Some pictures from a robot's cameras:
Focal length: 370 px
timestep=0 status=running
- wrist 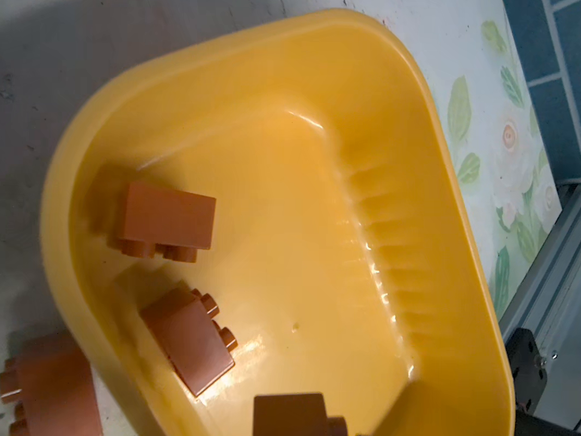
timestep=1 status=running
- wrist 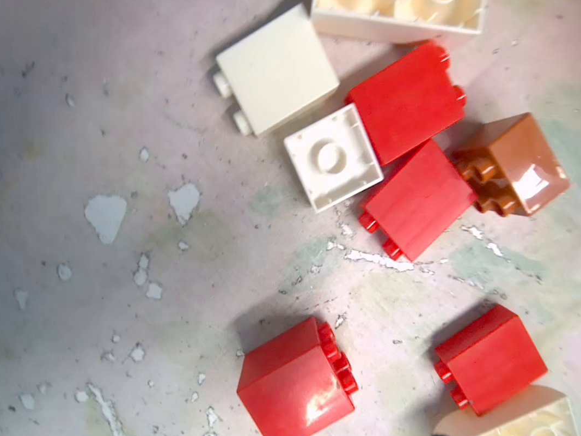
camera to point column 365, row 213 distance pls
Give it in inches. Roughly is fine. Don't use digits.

six inches

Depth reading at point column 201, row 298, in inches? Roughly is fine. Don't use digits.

seven inches

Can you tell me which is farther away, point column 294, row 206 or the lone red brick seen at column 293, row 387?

point column 294, row 206

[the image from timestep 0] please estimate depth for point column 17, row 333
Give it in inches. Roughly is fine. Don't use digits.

six inches

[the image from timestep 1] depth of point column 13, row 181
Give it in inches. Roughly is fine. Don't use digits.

seven inches

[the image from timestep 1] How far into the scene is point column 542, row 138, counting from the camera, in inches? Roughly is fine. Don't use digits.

five inches

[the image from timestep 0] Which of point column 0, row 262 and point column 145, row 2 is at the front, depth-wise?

point column 0, row 262

